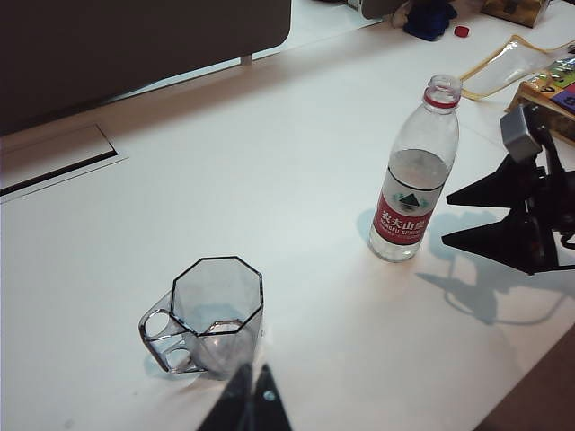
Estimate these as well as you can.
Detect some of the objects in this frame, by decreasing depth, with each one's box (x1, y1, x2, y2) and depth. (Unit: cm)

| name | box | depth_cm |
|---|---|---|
| red bottle cap | [454, 26, 470, 38] | 97.3 |
| dark blue cloth | [403, 0, 457, 41] | 95.5 |
| clear yellow-trimmed pouch | [460, 35, 575, 101] | 90.3 |
| brown box | [506, 78, 575, 146] | 69.3 |
| black desk divider panel | [0, 0, 291, 136] | 59.7 |
| clear plastic mug | [139, 257, 263, 378] | 43.6 |
| plastic water bottle | [369, 75, 462, 262] | 39.6 |

